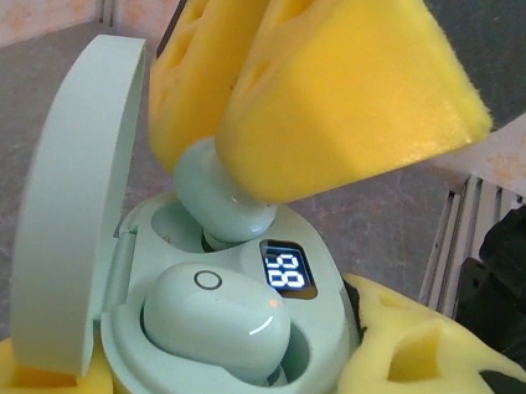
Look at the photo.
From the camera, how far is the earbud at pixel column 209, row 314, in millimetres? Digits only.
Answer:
64
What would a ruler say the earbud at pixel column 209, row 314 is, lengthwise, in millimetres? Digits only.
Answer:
20
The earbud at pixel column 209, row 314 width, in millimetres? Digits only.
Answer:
13
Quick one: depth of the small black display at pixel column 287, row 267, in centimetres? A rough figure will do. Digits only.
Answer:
8
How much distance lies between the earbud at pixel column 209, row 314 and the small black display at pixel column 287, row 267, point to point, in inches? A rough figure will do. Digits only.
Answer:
1
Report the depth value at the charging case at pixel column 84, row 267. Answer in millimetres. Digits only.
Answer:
56
